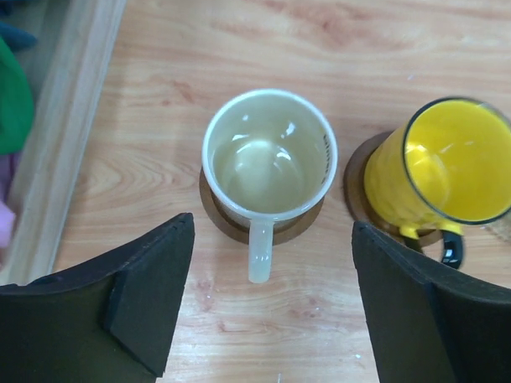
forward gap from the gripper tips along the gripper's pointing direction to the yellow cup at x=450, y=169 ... 11.4 centimetres
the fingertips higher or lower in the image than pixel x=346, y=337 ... higher
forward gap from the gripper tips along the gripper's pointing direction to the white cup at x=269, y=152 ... 12.6 centimetres
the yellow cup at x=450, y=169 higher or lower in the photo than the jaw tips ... higher
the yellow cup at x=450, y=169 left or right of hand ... right
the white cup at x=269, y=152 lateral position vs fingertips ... left 0.6 centimetres
